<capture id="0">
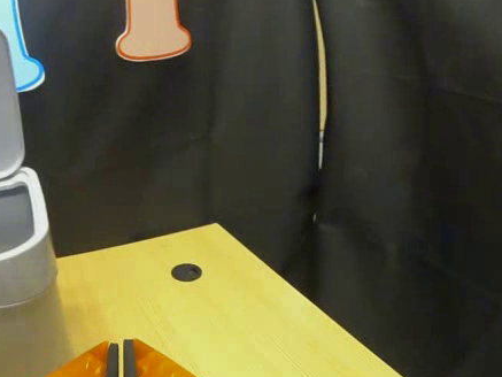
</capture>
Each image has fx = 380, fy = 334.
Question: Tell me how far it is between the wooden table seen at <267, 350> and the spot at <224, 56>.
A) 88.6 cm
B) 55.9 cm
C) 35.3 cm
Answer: B

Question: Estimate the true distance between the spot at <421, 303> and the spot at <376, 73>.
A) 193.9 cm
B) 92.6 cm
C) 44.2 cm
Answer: C

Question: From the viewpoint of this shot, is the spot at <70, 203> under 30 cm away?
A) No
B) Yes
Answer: A

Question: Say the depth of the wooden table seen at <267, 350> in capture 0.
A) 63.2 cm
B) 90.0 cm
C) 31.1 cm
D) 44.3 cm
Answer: D

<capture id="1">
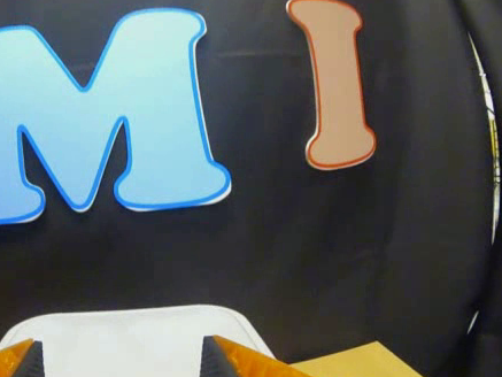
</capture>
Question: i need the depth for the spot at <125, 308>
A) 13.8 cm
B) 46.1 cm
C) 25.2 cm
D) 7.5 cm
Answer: B

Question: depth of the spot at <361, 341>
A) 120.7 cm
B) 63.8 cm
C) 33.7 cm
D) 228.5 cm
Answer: B

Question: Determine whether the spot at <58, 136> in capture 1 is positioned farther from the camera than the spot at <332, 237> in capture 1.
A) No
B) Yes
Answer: A

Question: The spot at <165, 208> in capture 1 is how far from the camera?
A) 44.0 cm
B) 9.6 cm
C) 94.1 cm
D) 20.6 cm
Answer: A

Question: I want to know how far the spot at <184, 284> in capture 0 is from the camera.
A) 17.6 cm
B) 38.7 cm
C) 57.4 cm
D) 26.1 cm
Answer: C

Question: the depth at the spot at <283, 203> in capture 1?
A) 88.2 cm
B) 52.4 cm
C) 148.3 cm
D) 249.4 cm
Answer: B

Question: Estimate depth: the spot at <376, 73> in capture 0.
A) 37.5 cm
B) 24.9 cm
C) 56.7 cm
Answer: C

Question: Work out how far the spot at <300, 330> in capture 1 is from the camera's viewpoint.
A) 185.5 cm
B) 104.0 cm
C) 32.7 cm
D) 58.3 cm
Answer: D

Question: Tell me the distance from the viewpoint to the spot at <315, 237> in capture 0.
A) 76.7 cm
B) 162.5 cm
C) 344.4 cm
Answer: A

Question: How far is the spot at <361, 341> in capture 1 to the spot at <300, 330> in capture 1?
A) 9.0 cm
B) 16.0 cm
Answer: B

